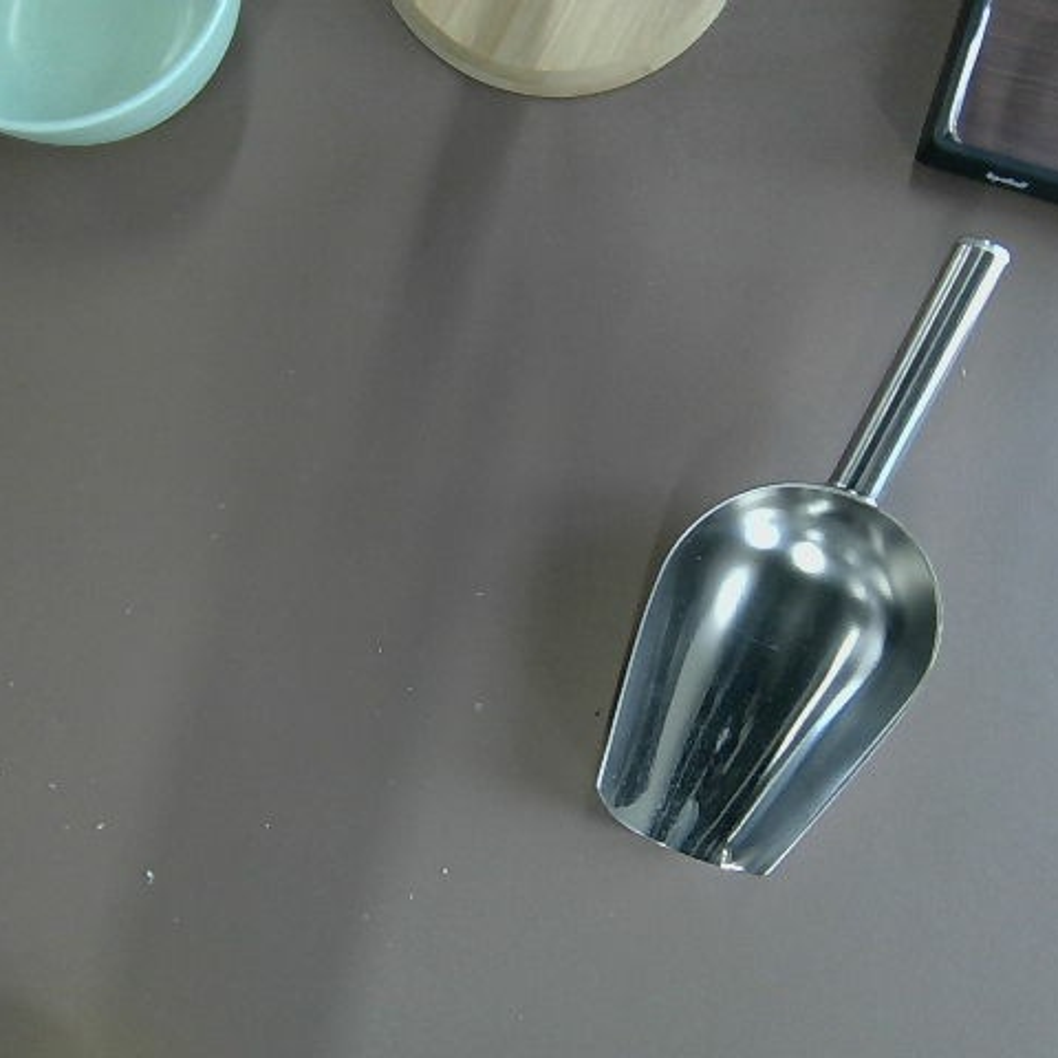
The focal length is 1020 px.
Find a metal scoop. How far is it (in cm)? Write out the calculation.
Pixel: (783, 651)
Edge pixels: (746, 494), (939, 614)
Size in the image = √((939 - 746)² + (614 - 494)²) = 227 px
Physical size ≈ 7.5 cm
Distance = focal length × physical size / size in the image = 1020 × 7.5 / 227 = 33.7 cm
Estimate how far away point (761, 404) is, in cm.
39.1
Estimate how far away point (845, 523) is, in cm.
34.8
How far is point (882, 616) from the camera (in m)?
0.351
